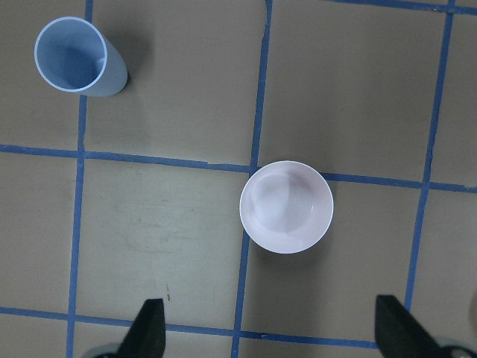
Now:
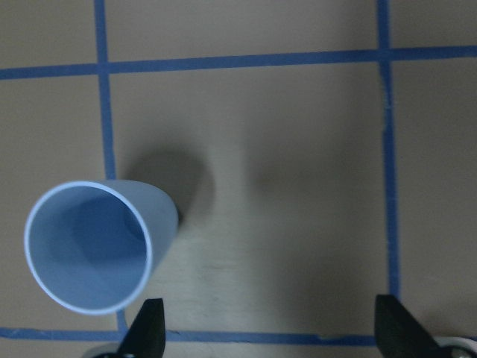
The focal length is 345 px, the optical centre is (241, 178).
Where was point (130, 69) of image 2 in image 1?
out of view
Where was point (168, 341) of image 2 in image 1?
[109, 159]
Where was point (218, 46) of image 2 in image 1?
out of view
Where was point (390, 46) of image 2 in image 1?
out of view
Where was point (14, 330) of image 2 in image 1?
out of view
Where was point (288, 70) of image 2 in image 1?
out of view
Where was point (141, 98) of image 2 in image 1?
out of view
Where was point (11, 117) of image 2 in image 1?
out of view
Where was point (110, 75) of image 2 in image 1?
out of view
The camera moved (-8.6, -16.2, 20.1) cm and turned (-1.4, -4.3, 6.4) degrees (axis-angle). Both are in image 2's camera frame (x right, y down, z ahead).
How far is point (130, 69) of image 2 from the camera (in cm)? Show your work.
In image 1: out of view, so can't triangulate
Estimated depth: about 28.7 cm
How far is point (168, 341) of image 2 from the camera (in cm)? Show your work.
In image 1: (109, 159)
Lens distortion: small
Corrected for the turn = (109, 159) rotated by (1.4, 4.3, -6.4) degrees = (136, 164)
Shift in y = 164 - 341 = -177 px
Pixels from centre = 164 - 178 = -14 px
Depth = (focal length * move down - pixels from centre * move ahead) / shift = (345 * (-16.2) - (-14) * 20.1) / (-177) = (-5589 - (-281.4)) / (-177) = -5307.6 / (-177) = 30.0 cm
